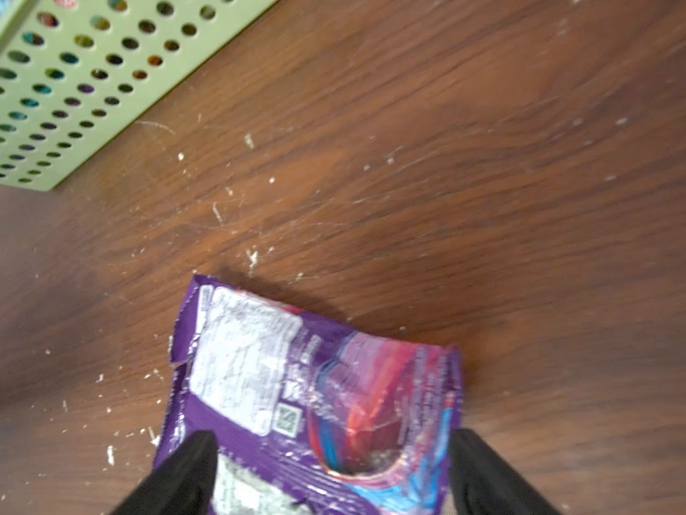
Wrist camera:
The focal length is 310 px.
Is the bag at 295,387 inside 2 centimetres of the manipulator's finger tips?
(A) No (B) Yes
(A) No
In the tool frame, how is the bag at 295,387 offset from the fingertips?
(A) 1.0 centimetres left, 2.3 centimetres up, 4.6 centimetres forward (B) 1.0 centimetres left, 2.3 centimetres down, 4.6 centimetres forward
(B) 1.0 centimetres left, 2.3 centimetres down, 4.6 centimetres forward
